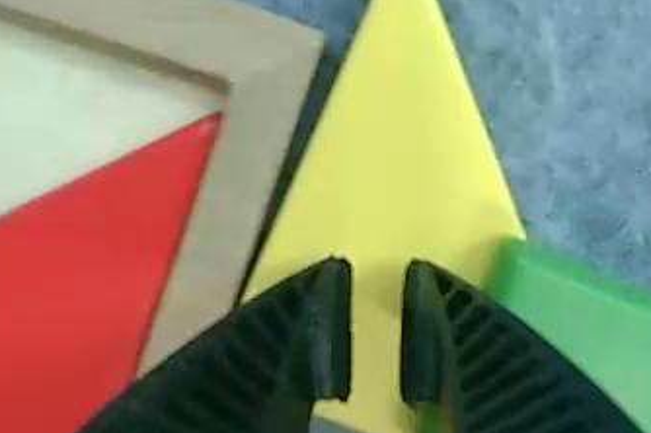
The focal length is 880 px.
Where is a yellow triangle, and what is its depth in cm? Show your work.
Location: (400, 180)
Edges: (307, 150), (506, 235)
Span in the image = √((506 - 307)² + (235 - 150)²) = 216 px
Real span ≈ 3.0 cm
Distance = focal length · real span / span in the image = 880 · 3.0 / 216 = 12.2 cm
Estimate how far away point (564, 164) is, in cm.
12.8
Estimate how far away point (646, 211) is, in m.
0.129
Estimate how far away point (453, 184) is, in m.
0.119
